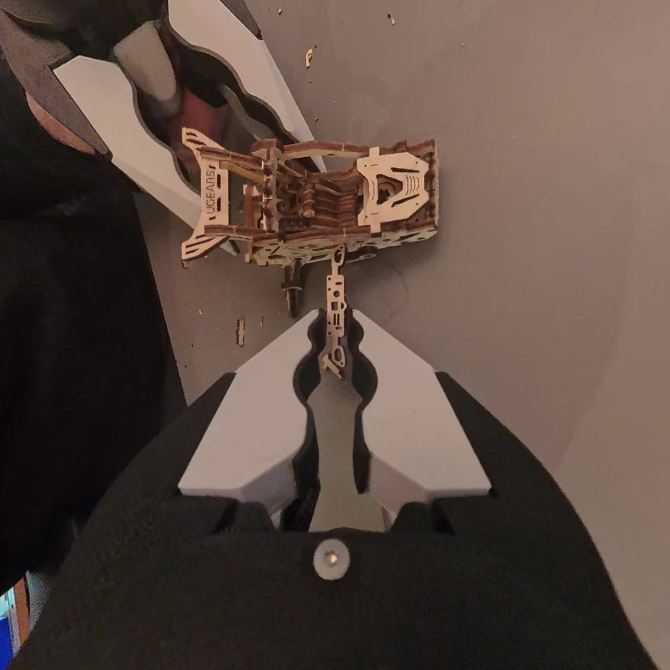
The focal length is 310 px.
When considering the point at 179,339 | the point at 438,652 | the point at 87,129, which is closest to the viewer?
the point at 438,652

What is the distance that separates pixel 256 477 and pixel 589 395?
120 millimetres

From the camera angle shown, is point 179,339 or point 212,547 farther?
point 179,339

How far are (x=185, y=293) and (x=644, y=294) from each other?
29.4 centimetres

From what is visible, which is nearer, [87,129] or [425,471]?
[425,471]

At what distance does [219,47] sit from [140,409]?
0.29 m

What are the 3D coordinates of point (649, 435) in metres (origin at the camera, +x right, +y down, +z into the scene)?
(0.105, 0.034, 0.104)

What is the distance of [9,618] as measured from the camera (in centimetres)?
126.2

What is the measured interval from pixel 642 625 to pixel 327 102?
0.878ft

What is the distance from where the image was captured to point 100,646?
4.0cm

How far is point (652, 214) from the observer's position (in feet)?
0.34

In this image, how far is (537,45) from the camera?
122 millimetres

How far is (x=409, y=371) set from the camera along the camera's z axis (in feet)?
0.31

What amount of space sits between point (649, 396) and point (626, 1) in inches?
5.19

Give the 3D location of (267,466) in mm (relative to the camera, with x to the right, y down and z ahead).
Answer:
(-15, 28, 67)

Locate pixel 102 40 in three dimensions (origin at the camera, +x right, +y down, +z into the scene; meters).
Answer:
(-0.107, -0.135, 0.148)

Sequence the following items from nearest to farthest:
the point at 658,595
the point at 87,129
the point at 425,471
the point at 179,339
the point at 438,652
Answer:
the point at 438,652 < the point at 425,471 < the point at 658,595 < the point at 87,129 < the point at 179,339

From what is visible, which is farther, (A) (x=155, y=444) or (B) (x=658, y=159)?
(B) (x=658, y=159)

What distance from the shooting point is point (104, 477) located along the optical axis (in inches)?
11.28

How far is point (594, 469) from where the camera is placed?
11.3 cm

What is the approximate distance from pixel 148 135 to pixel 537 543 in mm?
196

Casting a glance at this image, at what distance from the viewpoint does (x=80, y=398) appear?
10.18 inches

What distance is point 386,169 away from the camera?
13.4 cm
